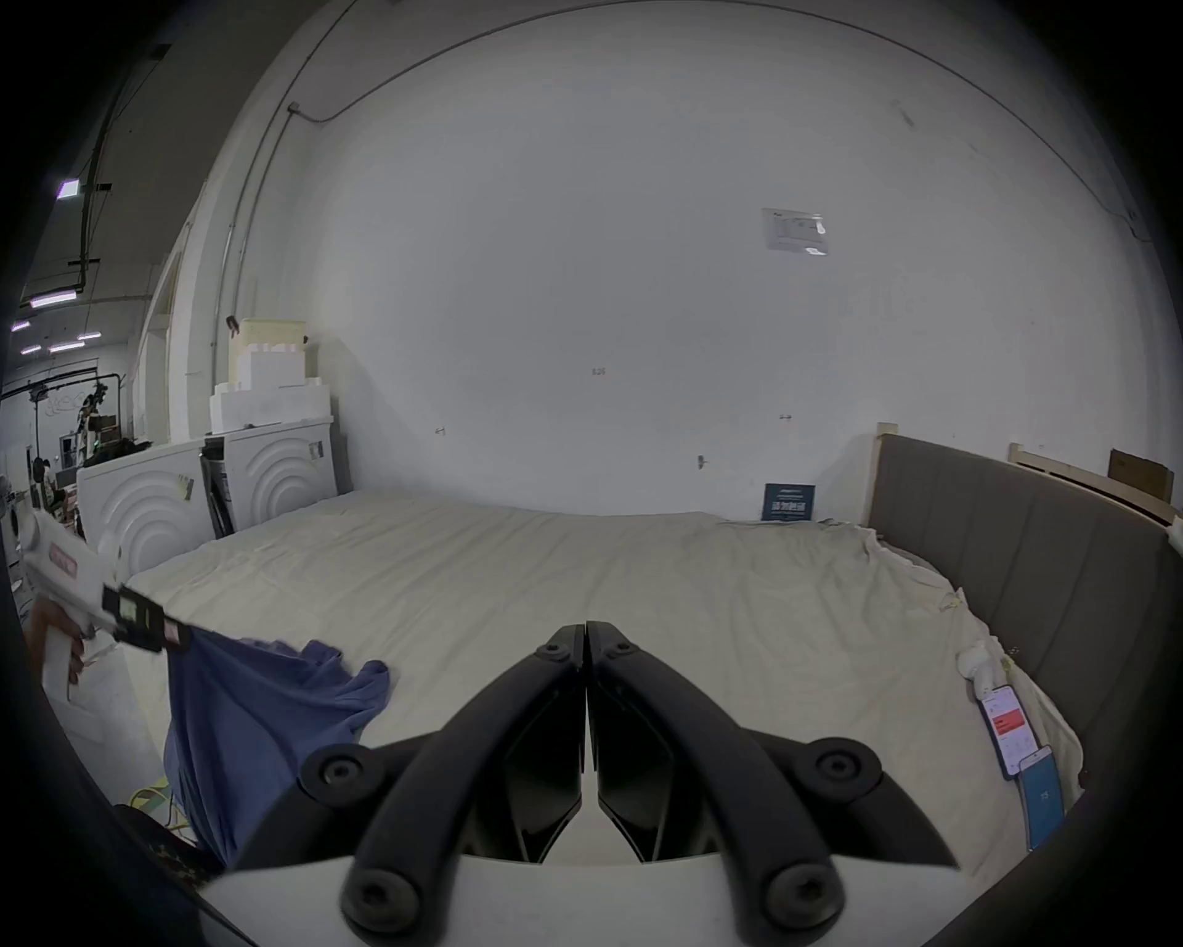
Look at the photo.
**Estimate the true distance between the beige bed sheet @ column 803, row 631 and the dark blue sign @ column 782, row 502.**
The distance is about 0.654 m.

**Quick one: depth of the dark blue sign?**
It's 1.043 m away.

